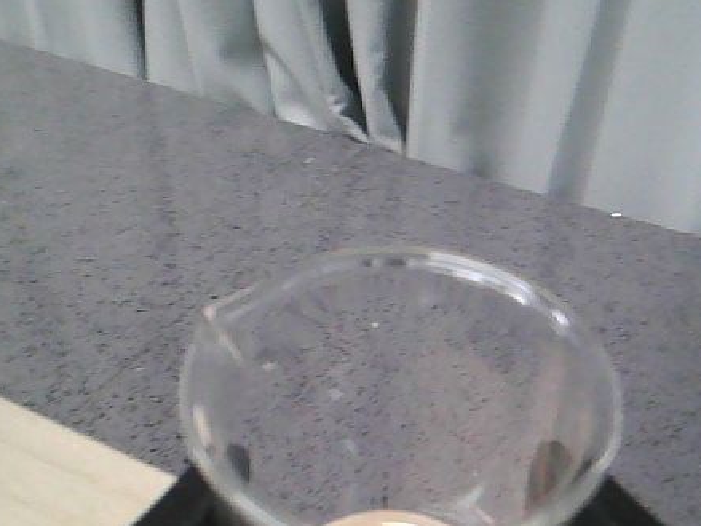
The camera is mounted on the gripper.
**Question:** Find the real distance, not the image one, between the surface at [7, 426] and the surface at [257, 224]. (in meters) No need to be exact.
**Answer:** 0.21

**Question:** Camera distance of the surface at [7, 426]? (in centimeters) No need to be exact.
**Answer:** 32

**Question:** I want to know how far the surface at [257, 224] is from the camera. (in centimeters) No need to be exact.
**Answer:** 49

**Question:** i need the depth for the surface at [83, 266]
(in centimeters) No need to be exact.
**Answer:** 44

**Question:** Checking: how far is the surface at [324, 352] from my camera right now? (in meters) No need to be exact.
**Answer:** 0.11

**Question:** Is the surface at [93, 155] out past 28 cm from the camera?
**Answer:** Yes.

